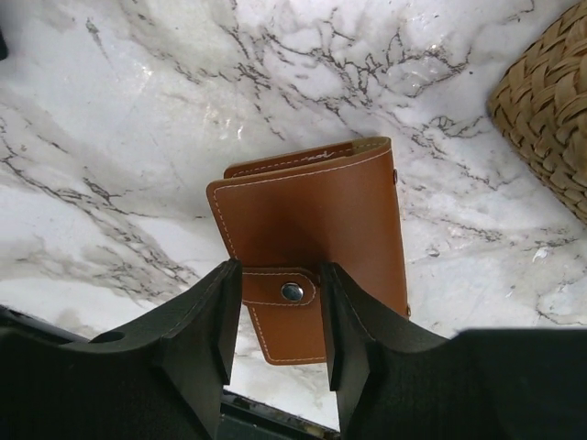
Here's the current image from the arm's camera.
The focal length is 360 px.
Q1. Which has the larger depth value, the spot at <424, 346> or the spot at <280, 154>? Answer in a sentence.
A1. Comparing the spot at <280, 154> and the spot at <424, 346>, the more distant object is the spot at <280, 154>.

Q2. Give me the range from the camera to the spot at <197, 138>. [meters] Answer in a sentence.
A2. From the lens, the spot at <197, 138> is about 0.155 meters away.

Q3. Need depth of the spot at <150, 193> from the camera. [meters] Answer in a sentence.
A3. The spot at <150, 193> appears at a camera distance of 0.168 meters.

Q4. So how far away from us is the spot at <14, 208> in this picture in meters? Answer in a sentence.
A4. In this image, the depth of the spot at <14, 208> is roughly 0.176 meters.

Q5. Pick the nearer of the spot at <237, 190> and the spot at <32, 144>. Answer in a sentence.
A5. Between the spot at <237, 190> and the spot at <32, 144>, the one more in the foreground is the spot at <237, 190>.

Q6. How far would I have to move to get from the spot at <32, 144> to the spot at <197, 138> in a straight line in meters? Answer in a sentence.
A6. The spot at <32, 144> and the spot at <197, 138> are 0.076 meters apart.

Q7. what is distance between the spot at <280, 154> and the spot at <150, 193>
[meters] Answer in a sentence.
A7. As the crow flies, the spot at <280, 154> to the spot at <150, 193> is 0.065 meters.

